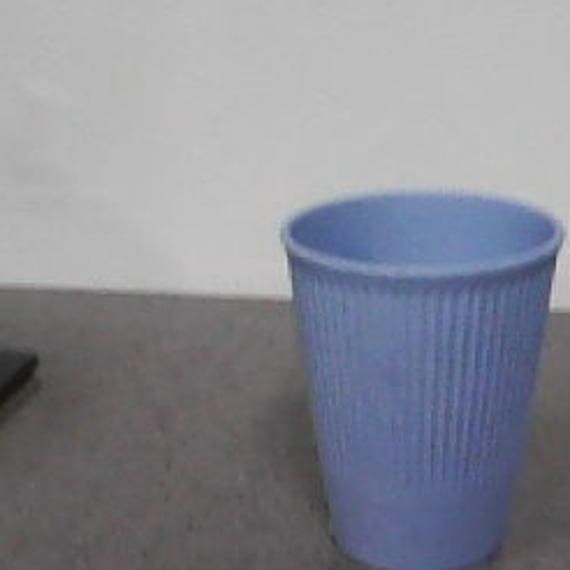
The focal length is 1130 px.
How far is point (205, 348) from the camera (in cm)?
52.3
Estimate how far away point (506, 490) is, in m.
0.346
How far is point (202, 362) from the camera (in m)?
0.510
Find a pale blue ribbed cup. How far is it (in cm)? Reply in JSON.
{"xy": [420, 286], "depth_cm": 29.3}
